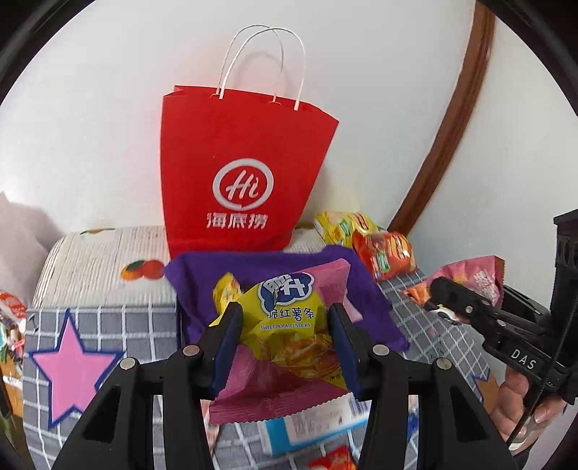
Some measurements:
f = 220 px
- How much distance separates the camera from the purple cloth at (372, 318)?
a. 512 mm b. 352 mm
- b. 352 mm
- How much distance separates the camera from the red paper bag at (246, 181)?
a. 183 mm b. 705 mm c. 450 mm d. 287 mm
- d. 287 mm
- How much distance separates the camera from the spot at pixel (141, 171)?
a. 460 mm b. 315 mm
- b. 315 mm
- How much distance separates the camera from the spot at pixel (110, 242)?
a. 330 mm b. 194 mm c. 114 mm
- a. 330 mm
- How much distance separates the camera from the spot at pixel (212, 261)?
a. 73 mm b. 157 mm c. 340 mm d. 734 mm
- c. 340 mm
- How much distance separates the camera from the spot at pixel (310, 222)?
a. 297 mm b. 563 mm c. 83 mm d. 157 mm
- b. 563 mm
